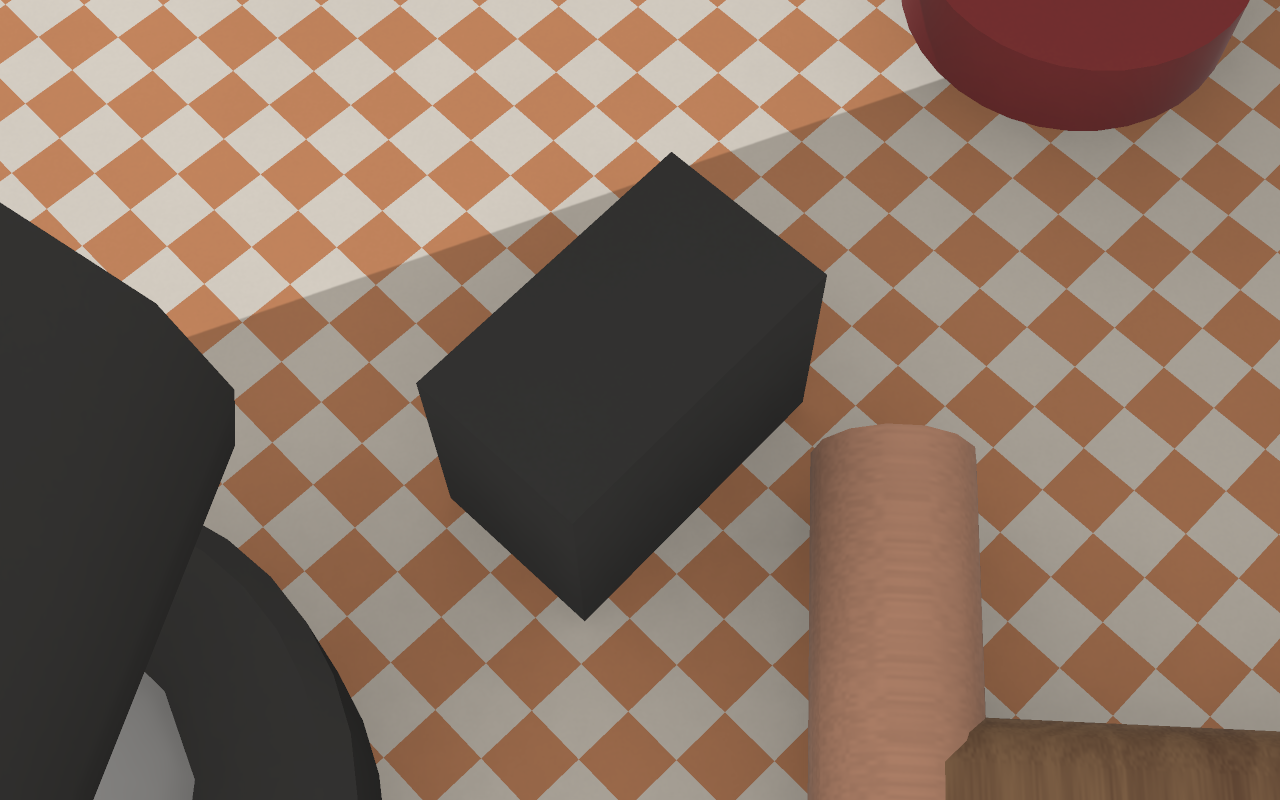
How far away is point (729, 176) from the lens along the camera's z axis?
1.021 ft

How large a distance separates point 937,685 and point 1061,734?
0.02 m

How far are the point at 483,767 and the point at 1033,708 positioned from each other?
0.09 m

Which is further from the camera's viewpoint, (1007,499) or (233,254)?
(233,254)

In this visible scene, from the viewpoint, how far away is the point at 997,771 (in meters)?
0.24

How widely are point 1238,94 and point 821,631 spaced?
0.14 m

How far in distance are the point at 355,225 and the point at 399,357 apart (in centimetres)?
2.9

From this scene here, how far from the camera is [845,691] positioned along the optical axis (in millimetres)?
247

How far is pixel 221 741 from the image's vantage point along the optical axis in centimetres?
23.3

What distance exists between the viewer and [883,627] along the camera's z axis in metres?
0.25

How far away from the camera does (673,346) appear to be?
246 millimetres

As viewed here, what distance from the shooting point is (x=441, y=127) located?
0.32 meters

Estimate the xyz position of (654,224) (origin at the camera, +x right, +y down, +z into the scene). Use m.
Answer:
(0.002, -0.027, 0.254)

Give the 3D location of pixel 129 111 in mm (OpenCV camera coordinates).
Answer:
(-97, -55, 318)

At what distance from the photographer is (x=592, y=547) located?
0.25m

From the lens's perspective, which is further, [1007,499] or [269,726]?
[1007,499]

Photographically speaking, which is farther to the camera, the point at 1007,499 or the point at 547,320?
the point at 1007,499

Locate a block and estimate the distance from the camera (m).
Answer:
(625, 382), 0.243 m
